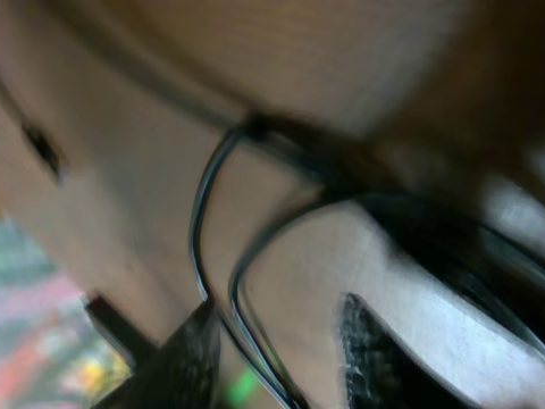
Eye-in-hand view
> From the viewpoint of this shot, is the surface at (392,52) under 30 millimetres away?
no
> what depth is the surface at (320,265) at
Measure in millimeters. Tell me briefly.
About 124 millimetres.
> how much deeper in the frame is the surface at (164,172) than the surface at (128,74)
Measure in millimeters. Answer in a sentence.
The gap is 23 millimetres.
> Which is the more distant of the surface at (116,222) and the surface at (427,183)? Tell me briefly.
the surface at (116,222)
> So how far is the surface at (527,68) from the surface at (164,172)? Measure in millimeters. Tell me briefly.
About 137 millimetres.
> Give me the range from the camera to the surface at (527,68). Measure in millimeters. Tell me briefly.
60 millimetres.
